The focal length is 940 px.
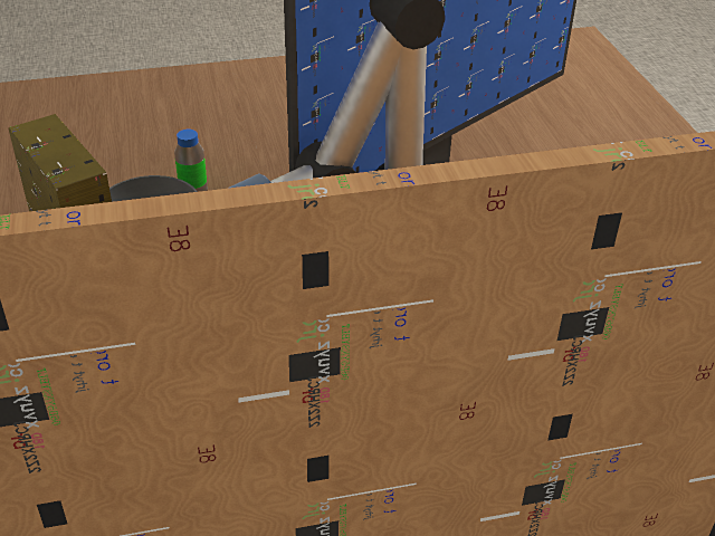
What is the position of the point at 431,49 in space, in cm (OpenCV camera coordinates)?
(9.2, -27.2, 116.9)

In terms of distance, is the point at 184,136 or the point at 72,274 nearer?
the point at 72,274

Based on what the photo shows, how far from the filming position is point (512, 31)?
127.7cm

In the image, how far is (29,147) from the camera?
1115mm

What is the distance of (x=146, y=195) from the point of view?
1380mm

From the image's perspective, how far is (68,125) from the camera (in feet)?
5.112

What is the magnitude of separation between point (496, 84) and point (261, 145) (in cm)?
41.0

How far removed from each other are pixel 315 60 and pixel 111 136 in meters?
0.619

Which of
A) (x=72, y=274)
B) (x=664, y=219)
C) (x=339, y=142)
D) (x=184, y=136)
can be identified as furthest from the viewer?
(x=184, y=136)

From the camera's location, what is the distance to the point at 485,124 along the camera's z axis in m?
1.583

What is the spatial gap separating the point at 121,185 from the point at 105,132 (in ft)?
0.719

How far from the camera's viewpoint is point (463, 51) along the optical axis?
1218 mm

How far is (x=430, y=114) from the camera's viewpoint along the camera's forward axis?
1234mm

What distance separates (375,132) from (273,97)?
1.703 ft

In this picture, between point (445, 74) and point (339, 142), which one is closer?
point (339, 142)

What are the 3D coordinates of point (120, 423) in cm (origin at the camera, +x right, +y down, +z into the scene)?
(-16.0, 10.5, 63.0)

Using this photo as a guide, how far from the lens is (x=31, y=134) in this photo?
1.138 metres
